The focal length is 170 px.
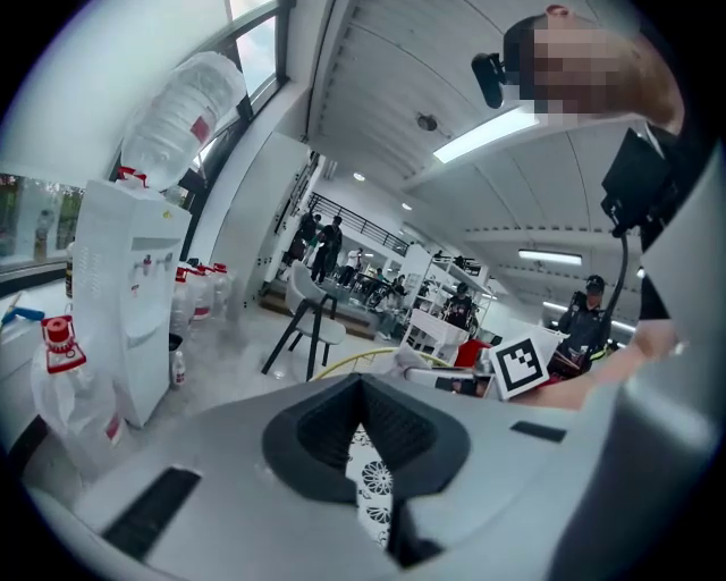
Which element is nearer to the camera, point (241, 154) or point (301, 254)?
point (241, 154)

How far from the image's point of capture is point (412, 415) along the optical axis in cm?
6.3

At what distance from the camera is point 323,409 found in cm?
7.1

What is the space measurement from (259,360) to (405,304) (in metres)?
2.96

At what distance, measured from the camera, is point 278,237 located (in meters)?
2.00

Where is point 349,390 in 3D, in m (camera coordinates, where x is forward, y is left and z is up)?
(0.094, 0.007, -0.059)

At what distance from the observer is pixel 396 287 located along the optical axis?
3.49 meters

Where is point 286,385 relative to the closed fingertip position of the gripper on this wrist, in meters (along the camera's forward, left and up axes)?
(0.927, 0.518, -0.587)

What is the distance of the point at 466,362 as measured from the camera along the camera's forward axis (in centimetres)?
105.7

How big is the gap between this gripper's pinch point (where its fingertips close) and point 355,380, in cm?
1.7

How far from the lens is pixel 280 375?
43.67 inches

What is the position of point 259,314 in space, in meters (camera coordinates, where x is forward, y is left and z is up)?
(1.902, 1.236, -0.284)

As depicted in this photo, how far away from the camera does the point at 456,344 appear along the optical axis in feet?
8.36

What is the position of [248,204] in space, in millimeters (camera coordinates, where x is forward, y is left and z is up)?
(1296, 1010, 782)

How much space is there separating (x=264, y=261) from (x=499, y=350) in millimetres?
2088

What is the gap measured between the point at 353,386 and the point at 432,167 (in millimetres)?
3089

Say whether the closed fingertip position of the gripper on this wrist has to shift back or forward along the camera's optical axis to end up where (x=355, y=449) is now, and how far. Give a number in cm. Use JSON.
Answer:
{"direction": "forward", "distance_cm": 20.0}

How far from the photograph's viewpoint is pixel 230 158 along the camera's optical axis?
1124 mm

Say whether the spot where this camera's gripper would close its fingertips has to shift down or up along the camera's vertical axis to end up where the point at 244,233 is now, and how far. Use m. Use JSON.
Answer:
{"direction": "up", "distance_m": 0.579}

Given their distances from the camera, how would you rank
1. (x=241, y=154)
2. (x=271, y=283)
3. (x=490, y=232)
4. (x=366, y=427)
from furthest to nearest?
(x=490, y=232) > (x=271, y=283) > (x=241, y=154) > (x=366, y=427)

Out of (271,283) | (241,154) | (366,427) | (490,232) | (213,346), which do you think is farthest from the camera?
(490,232)

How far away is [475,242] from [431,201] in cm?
151.1

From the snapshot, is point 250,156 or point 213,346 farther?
point 250,156

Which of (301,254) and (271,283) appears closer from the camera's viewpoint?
(271,283)

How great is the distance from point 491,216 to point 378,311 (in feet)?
9.75

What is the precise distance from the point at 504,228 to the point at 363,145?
3.15m

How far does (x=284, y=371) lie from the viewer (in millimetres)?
1167
